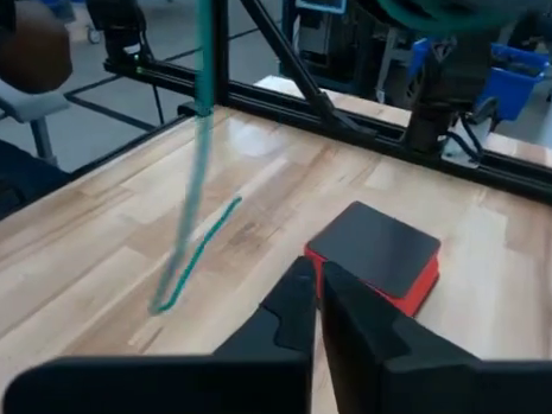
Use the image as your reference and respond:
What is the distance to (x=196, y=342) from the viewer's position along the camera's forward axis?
32.0 centimetres

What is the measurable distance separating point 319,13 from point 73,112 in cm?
157.4

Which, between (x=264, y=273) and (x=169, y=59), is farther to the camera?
(x=169, y=59)

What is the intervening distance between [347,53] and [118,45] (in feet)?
6.945

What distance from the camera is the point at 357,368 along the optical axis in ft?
0.228

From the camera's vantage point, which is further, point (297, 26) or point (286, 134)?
point (297, 26)

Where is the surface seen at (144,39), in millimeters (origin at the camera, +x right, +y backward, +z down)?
(-261, -764, -331)

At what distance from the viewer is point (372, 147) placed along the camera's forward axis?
0.584 m

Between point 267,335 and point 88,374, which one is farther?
point 267,335

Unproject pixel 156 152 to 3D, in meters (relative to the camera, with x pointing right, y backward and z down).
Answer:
(-0.172, -0.553, -0.078)

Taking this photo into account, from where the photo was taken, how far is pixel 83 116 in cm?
217.5

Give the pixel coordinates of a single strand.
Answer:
[202, 125]

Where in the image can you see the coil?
[445,6]

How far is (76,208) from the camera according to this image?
447 millimetres

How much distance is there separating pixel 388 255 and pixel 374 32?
2.407m

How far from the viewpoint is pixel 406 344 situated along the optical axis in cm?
6.1

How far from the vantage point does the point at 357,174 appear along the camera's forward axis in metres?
0.533

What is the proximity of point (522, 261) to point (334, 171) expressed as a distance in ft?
0.825

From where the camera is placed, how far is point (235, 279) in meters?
0.376
